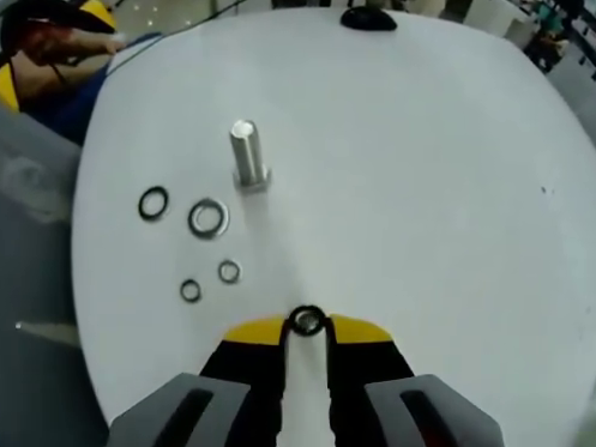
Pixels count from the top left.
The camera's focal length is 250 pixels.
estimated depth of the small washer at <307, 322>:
12.7 centimetres
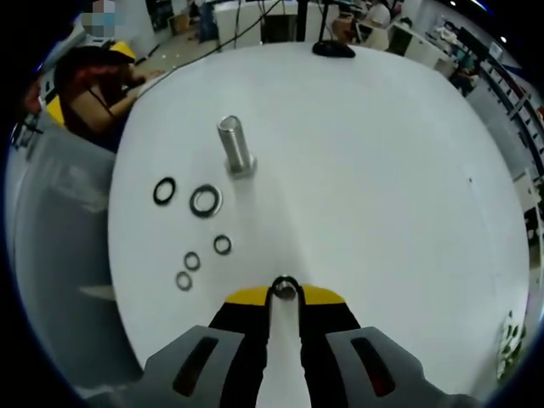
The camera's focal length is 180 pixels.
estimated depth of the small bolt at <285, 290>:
12.4 centimetres
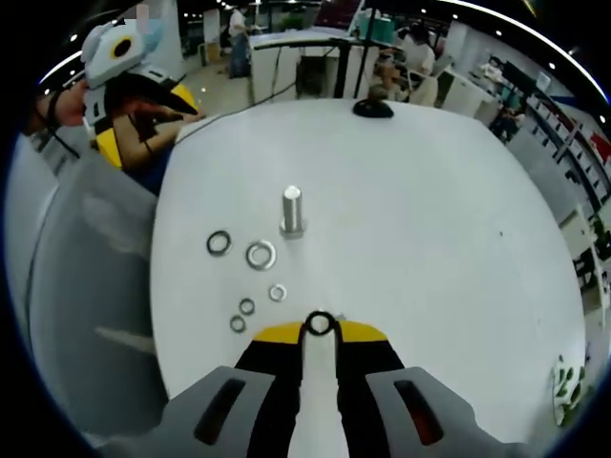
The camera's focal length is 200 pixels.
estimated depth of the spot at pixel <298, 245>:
23.7 centimetres
